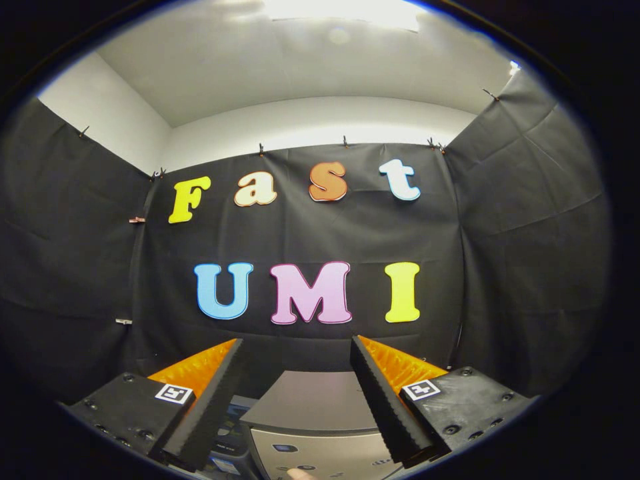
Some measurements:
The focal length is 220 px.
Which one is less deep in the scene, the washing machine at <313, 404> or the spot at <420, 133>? The washing machine at <313, 404> is nearer the lens.
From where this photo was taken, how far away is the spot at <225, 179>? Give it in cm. Looks like 113.7 centimeters.
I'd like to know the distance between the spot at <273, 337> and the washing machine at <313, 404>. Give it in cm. It comes to 54.1 centimeters.
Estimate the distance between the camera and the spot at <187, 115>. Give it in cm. Looks like 179.2 centimeters.
